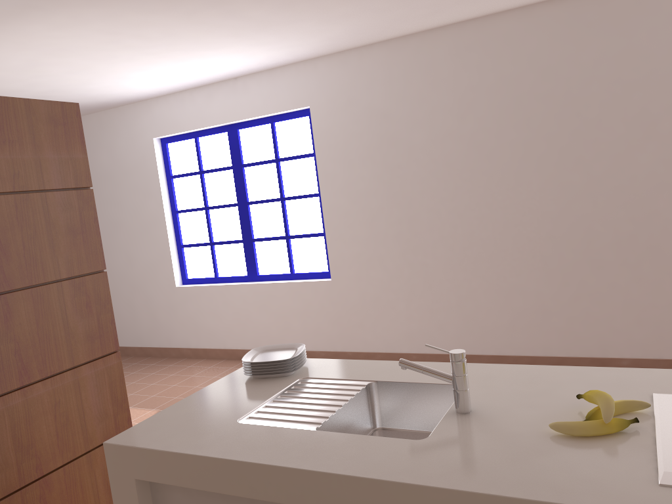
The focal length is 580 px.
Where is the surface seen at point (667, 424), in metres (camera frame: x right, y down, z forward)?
(0.78, 0.41, 1.38)

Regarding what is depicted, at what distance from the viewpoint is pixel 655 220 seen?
370 centimetres

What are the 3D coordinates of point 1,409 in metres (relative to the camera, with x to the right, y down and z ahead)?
(-1.34, 0.63, 2.32)

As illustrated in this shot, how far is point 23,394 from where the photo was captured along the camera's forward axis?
2.41 m

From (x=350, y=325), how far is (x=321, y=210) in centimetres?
98

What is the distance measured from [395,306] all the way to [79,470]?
2.63 metres

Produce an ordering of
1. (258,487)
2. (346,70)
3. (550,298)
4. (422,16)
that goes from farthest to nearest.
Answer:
(346,70) → (550,298) → (422,16) → (258,487)

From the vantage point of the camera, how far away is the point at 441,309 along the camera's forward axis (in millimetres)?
4446

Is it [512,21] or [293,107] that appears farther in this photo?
[293,107]

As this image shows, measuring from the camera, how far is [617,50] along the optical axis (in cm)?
365

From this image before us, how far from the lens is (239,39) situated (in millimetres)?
3814

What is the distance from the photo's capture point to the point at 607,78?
3.70 meters

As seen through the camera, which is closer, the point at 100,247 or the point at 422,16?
the point at 100,247

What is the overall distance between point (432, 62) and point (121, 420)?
311cm

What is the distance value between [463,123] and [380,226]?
1002 mm

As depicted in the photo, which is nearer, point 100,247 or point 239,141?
point 100,247

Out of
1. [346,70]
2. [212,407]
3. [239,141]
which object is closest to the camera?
[212,407]

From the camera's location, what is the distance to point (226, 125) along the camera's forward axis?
5.20 meters

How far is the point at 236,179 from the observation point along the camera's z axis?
525cm

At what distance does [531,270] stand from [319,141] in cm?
193

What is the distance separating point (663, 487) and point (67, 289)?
239 cm

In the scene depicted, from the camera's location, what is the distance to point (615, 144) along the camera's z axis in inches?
147

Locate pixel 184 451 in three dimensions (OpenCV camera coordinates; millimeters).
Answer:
(-411, 541, 1575)
